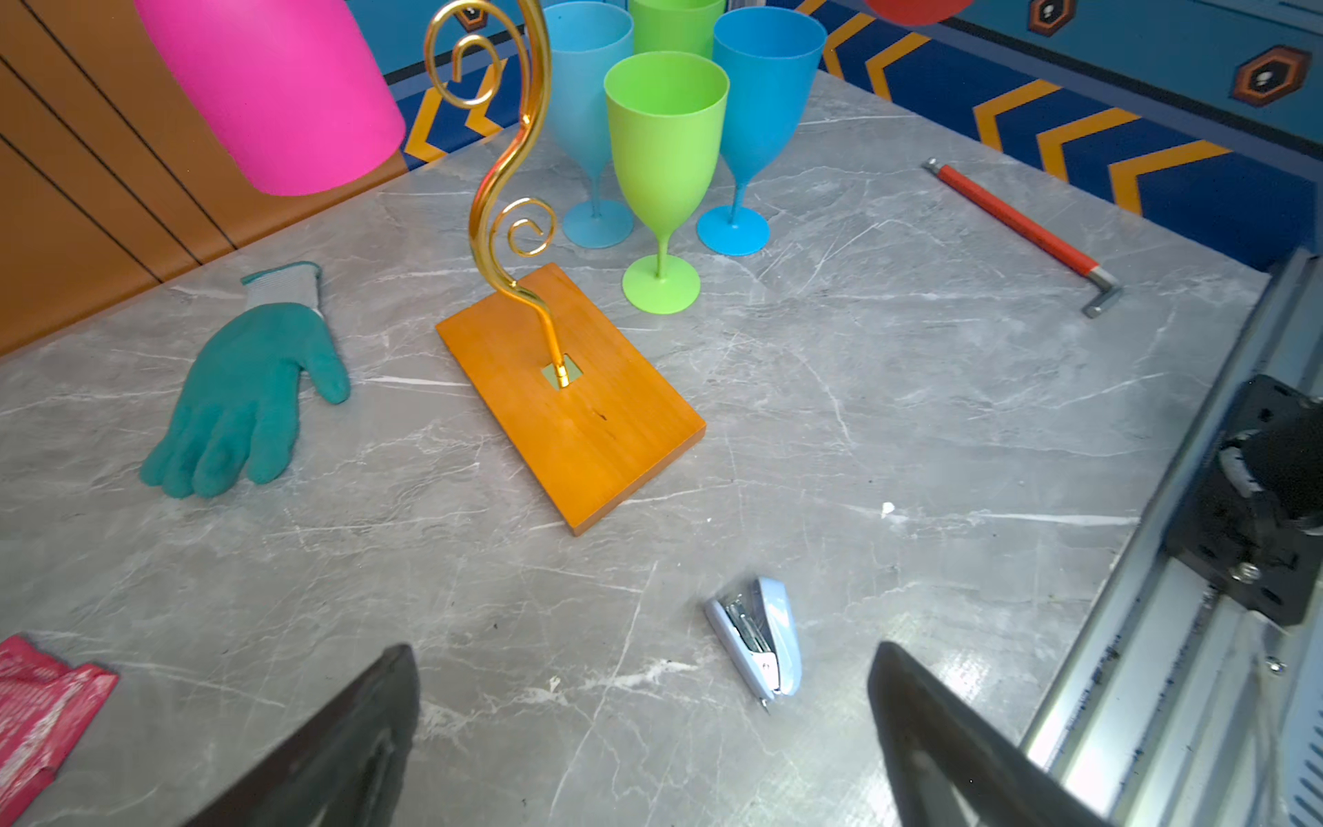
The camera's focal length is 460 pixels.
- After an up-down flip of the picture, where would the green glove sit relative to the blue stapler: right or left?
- Left
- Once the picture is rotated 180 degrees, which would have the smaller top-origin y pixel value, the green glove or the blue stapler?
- The blue stapler
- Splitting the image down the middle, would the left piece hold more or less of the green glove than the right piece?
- More
